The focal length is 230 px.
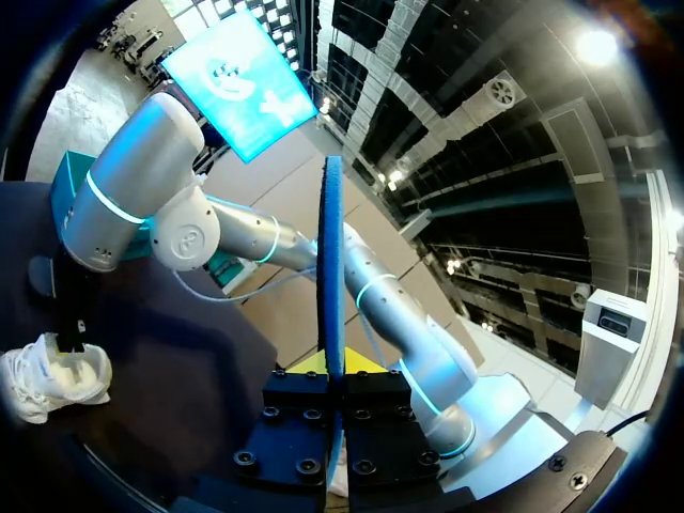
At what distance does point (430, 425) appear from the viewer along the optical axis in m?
0.286

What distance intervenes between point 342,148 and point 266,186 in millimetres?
6777

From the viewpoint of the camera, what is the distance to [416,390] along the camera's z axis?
0.914ft

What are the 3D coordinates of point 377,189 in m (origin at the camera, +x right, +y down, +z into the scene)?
(1.438, -2.757, 8.278)

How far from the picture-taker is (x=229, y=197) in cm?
223.2

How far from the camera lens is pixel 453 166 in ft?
17.262

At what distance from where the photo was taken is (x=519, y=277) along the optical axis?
5129 millimetres

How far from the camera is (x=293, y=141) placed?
88.67 inches

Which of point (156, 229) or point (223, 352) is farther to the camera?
point (223, 352)

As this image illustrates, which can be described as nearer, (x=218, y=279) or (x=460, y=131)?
(x=218, y=279)

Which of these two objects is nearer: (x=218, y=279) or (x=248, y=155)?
(x=248, y=155)

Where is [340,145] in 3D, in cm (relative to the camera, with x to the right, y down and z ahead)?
(0.8, -445.6, 790.3)

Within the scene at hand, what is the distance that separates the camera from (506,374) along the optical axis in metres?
0.392

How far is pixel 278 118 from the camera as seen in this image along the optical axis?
1264 mm

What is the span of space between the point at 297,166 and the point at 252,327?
1.846 m

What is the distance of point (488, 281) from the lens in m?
6.795

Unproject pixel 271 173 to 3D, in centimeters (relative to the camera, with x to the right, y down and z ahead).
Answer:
(-73.7, -95.2, 223.8)

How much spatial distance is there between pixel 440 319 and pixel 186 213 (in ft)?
7.852

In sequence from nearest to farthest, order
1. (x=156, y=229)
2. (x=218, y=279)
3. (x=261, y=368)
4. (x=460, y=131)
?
(x=156, y=229), (x=261, y=368), (x=218, y=279), (x=460, y=131)

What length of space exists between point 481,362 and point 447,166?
17.667 feet

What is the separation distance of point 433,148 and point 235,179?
16.012 feet

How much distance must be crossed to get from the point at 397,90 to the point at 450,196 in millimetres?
3518

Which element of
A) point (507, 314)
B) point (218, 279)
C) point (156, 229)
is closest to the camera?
point (156, 229)
